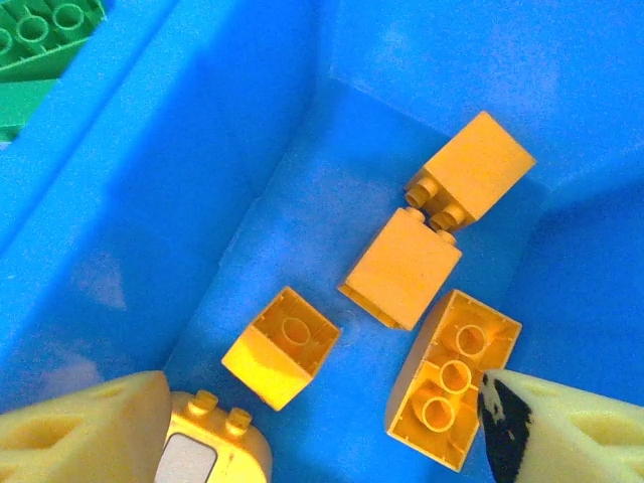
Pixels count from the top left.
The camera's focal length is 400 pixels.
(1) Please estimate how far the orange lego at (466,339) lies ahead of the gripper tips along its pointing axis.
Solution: 6.3 cm
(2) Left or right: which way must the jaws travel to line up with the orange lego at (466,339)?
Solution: right
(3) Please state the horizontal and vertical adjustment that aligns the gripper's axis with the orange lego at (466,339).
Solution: 6.1 cm right / 3.7 cm down
